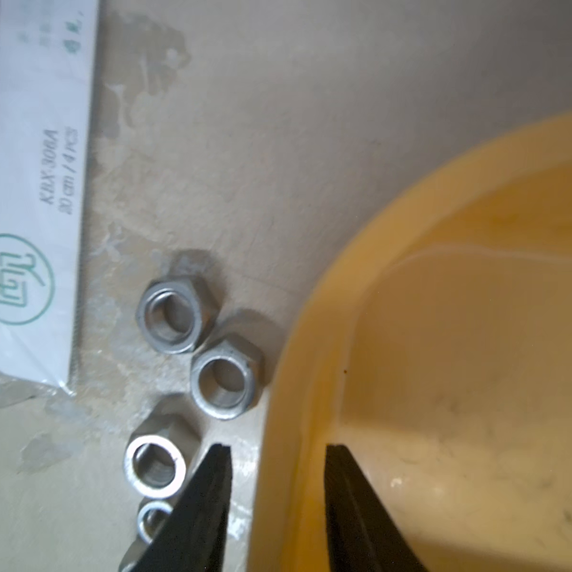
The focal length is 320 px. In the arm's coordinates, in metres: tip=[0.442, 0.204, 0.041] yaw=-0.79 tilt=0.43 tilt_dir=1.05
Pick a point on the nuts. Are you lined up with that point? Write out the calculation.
Nuts: at (225, 375)
Where the gripper would land: (288, 425)
Gap right in the image ≈ -0.023 m
Gap up in the image ≈ 0.018 m
Image right, in the arm's axes = (cos(yaw), sin(yaw)) = (cos(-0.79), sin(-0.79)) = (0.704, -0.710)
Image up, in the arm's axes = (-sin(yaw), cos(yaw)) = (0.710, 0.704)
Move = gap right · image right + gap up · image up = -0.023 · (0.704, -0.710) + 0.018 · (0.710, 0.704) = (-0.003, 0.029) m
New position = tip + move = (0.442, 0.204) + (-0.003, 0.029) = (0.439, 0.233) m
Length of the move = √((-0.003)² + 0.029²) = 0.029 m
Lined up (within 0.02 m)? 0.029 ≥ 0.02, so no
